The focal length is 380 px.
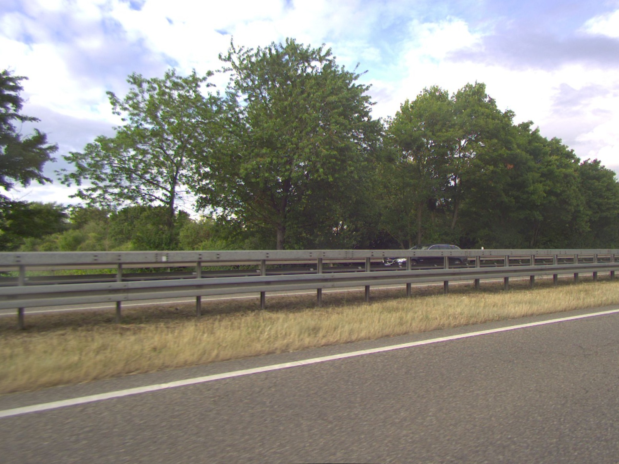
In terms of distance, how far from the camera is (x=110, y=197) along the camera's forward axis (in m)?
18.6

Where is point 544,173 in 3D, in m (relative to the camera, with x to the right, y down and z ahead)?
(18.69, -4.46, 29.05)

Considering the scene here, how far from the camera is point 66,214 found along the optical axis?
18.5 m

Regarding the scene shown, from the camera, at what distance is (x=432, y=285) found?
11270 millimetres

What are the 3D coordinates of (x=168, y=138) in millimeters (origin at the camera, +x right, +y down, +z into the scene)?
(-6485, -4175, 18164)

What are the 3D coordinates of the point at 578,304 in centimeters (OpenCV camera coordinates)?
(590, 152, 794)

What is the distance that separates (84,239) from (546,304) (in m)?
71.0

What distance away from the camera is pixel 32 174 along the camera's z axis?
62.3 feet

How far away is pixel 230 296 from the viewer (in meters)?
8.83

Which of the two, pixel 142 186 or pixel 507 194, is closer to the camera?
pixel 142 186

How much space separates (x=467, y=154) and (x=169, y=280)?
25.3 metres

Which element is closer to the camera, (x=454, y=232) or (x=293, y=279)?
(x=293, y=279)

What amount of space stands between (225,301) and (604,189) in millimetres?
38201

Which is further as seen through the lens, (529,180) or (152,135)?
(529,180)

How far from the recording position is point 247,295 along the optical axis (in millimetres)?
9135

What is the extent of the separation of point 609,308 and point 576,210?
28.4 m

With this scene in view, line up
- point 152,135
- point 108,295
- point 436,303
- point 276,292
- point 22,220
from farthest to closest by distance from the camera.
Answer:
point 22,220
point 152,135
point 276,292
point 436,303
point 108,295

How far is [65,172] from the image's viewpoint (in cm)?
1726

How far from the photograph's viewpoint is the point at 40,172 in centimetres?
1943

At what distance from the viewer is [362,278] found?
8757 millimetres

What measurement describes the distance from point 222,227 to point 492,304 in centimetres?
1956

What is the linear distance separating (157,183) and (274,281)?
13573 mm

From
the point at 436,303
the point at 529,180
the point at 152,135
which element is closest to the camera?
the point at 436,303
